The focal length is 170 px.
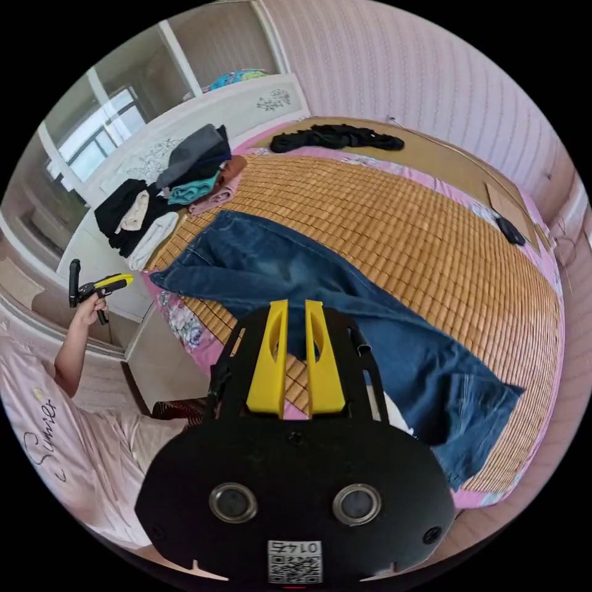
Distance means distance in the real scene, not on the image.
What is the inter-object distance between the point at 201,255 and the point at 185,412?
523 mm

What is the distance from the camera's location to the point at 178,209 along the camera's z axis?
61.2 centimetres

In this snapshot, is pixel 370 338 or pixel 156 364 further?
pixel 156 364

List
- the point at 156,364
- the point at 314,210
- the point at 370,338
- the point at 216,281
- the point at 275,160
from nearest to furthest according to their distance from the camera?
the point at 370,338 < the point at 216,281 < the point at 314,210 < the point at 275,160 < the point at 156,364

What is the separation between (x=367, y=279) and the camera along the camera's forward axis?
1.251 ft

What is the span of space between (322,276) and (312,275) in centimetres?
2.4

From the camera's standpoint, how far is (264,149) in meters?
0.857

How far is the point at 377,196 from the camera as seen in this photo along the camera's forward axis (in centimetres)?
48.8

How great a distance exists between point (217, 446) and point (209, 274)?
1.491 feet

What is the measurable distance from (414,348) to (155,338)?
5.586 ft

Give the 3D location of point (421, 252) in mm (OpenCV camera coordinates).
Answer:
(335, -132, 380)

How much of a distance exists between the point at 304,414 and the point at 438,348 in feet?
1.016

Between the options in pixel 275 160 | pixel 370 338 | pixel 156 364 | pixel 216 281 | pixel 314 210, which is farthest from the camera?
pixel 156 364

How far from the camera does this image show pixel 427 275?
0.354 metres

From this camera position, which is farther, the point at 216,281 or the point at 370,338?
the point at 216,281

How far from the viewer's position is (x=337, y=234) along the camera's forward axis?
45.6cm

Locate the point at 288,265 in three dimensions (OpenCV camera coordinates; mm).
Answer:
(-20, -93, 431)

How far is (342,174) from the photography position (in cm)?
57.6

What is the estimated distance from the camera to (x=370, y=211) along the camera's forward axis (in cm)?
46.5

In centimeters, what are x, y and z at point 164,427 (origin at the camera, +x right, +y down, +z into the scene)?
(-38.0, 35.8, 32.6)

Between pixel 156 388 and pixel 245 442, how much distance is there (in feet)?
5.250

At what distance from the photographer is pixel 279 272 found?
425 mm

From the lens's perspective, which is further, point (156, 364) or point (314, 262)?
point (156, 364)
